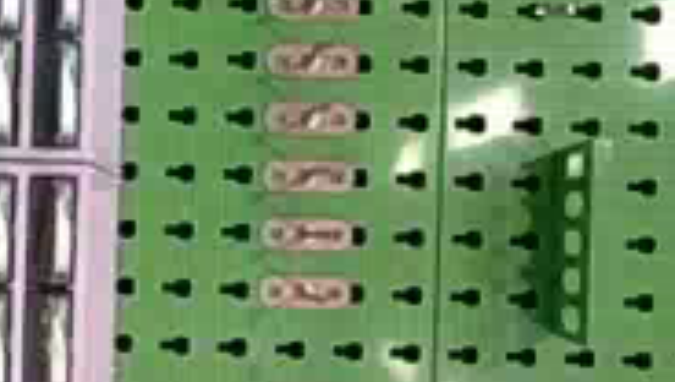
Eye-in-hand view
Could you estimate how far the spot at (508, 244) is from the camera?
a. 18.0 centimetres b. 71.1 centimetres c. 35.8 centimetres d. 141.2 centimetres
b

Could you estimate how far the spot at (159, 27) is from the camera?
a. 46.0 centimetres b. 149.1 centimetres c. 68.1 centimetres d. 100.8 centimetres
c

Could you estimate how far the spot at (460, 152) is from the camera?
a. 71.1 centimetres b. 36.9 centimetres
a

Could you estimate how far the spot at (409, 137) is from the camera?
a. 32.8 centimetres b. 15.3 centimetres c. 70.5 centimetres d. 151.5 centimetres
c

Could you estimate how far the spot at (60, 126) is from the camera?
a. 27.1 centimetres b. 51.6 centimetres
b

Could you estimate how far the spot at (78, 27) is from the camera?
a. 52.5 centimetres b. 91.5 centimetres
a

